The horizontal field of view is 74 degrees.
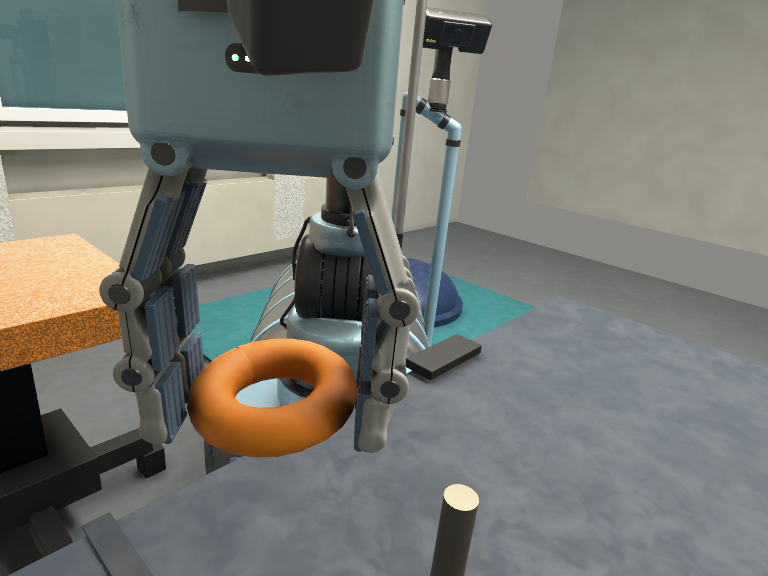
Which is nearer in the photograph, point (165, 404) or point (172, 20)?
point (172, 20)

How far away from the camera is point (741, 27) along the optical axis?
4.374m

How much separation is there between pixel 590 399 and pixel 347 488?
38.5 cm

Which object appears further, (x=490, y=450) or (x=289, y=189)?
(x=289, y=189)

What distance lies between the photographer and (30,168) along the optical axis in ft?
7.196

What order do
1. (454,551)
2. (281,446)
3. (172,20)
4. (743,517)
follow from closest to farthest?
(172,20) < (281,446) < (454,551) < (743,517)

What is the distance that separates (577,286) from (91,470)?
9.666 ft

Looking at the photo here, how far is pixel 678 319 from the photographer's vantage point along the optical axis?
2.959 meters

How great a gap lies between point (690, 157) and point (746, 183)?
52.9 cm

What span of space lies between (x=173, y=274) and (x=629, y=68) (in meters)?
5.850

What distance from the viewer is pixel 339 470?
53.6 cm

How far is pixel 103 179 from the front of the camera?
242.0cm

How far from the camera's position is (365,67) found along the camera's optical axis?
0.154 m

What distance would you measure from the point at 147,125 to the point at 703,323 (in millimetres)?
3390

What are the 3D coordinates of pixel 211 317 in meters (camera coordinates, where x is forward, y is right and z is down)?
(2.403, -0.819, 0.140)

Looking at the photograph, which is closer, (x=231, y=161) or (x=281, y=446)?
(x=231, y=161)

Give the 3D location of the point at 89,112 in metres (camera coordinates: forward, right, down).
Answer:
(2.229, -1.298, -0.773)

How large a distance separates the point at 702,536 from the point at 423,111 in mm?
1006

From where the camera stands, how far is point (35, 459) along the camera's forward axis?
118.8 centimetres

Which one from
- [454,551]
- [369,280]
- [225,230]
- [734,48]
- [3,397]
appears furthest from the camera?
[734,48]

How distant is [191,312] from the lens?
8.80 inches

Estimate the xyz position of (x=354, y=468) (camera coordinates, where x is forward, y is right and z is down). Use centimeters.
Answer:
(54.1, -3.2, 19.3)

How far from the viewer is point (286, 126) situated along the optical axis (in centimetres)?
16.0
